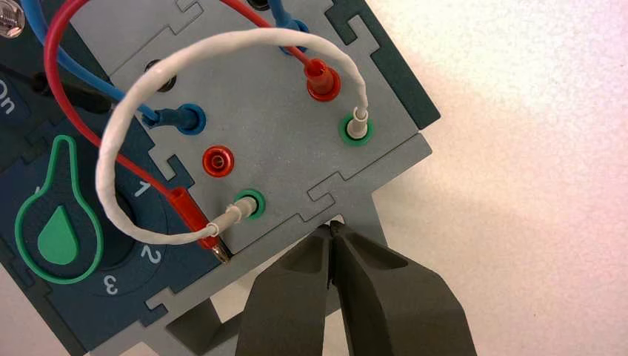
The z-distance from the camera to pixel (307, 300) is 7.2 centimeters.
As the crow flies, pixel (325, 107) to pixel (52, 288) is 18.8 centimeters.
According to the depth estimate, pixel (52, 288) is 17.9 centimeters from the camera.
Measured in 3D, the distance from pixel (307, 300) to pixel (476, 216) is 15.3 centimeters.
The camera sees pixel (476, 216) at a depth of 18.8 centimeters.
